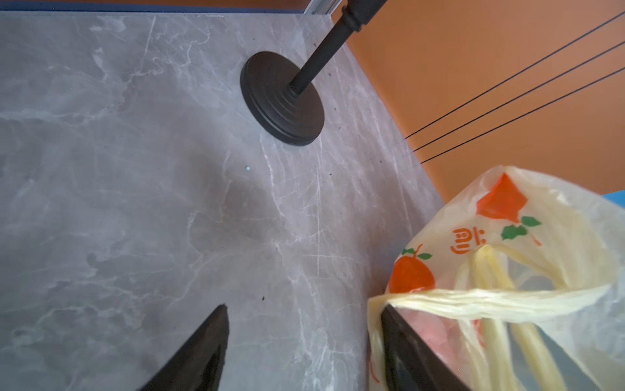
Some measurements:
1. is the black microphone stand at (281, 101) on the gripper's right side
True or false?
False
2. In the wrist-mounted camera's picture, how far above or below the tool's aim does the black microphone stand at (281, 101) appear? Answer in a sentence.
Relative to where the jaws point in the wrist view, the black microphone stand at (281, 101) is 0.062 m up.
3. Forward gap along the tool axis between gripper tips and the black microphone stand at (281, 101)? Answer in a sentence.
The black microphone stand at (281, 101) lies ahead of the gripper tips, along the gripper axis, by 0.201 m.
